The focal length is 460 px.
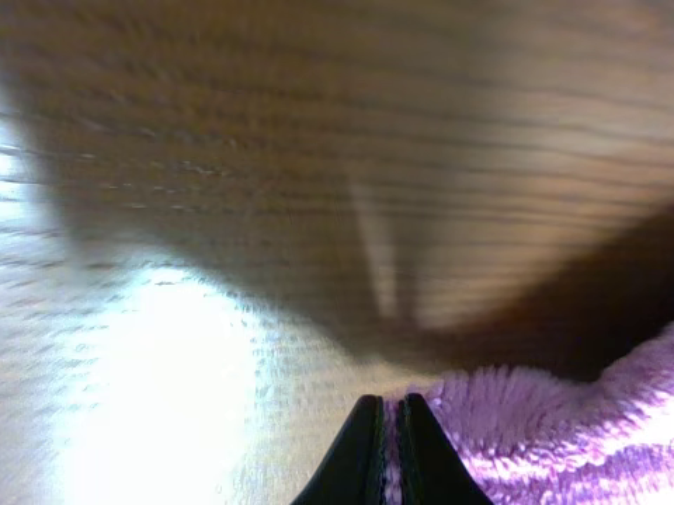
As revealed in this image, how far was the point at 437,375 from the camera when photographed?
0.381ft

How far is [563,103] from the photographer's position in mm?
78

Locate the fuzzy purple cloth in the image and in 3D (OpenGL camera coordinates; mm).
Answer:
(660, 420), at (96, -50, -126)

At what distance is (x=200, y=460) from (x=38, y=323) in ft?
0.172

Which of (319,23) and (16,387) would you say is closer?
(319,23)

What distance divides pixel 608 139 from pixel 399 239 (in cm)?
4.6

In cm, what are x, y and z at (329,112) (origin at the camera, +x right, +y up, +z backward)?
(-0.1, 2.1, -7.0)

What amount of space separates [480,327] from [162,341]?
0.071 meters

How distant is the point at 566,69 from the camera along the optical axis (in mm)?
74

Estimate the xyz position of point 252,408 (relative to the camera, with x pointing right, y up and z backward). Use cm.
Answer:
(-1.9, -3.5, -10.5)

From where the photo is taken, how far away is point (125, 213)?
0.235ft

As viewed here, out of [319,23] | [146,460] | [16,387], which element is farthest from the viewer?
[146,460]

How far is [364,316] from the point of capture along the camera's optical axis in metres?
0.097

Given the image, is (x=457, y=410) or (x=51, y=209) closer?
(x=51, y=209)

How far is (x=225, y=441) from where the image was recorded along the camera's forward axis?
109 millimetres

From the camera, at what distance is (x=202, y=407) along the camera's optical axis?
0.330ft

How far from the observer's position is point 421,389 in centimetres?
11.8

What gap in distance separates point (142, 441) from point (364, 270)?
61 mm
